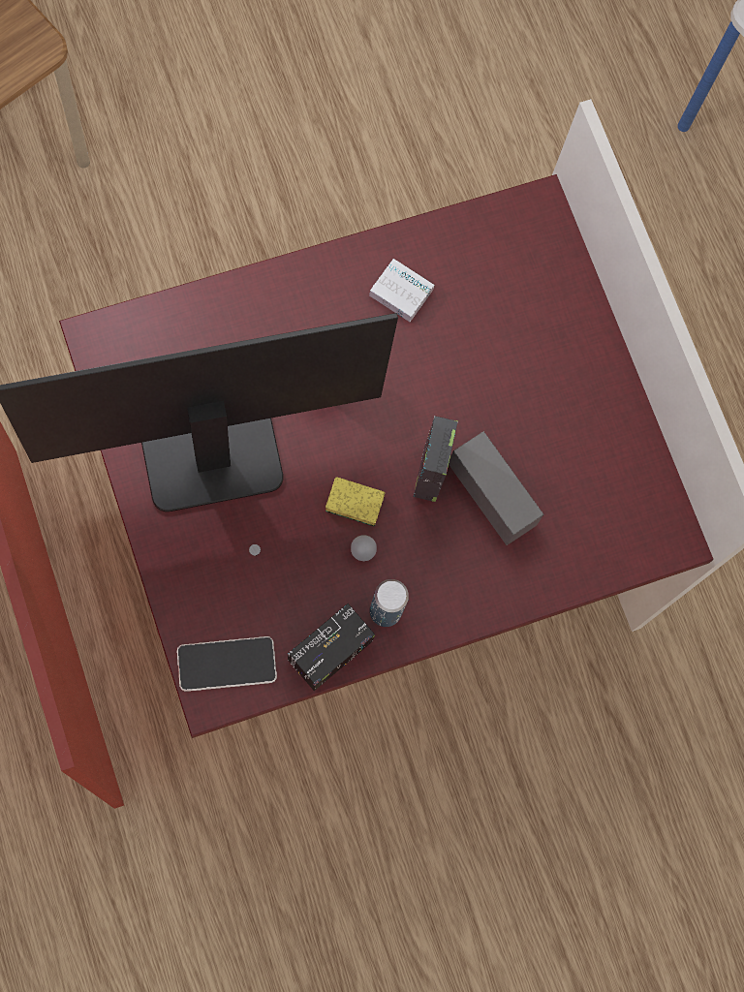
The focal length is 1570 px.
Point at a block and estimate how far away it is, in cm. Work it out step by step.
Location: (495, 488)
Opposite edges: (464, 444), (526, 532)
Span in the image = √((526 - 464)² + (532 - 444)²) = 108 px
True span ≈ 17.6 cm
Depth = focal length × true span / span in the image = 1570 × 17.6 / 108 = 255.9 cm
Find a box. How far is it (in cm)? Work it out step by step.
Location: (330, 646)
Opposite edges: (300, 673), (362, 620)
Span in the image = √((362 - 300)² + (673 - 620)²) = 82 px
True span ≈ 13.0 cm
Depth = focal length × true span / span in the image = 1570 × 13.0 / 82 = 248.9 cm
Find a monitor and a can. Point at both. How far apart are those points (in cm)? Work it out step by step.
Monitor: at (202, 407), depth ≈ 234.2 cm
Can: at (388, 603), depth ≈ 243.1 cm
Gap across the image ≈ 40.9 cm
Depth gap = 243.1 - 234.2 = 8.9 cm
Total distance = √(gap across the image² + depth gap²) = √(40.9² + 8.9²) = 41.9 cm
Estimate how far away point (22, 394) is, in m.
2.143
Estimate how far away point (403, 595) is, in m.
2.436
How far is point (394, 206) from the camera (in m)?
3.442
